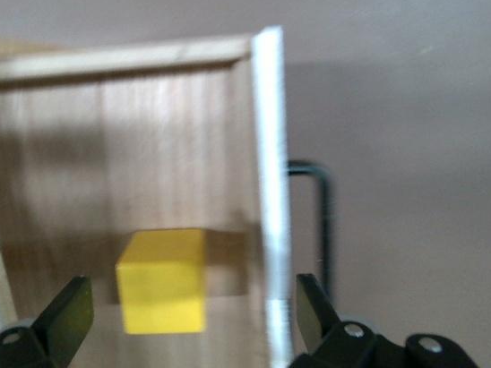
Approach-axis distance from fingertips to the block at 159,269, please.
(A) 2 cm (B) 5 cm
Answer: (A) 2 cm
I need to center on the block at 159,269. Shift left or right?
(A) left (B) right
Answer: (A) left
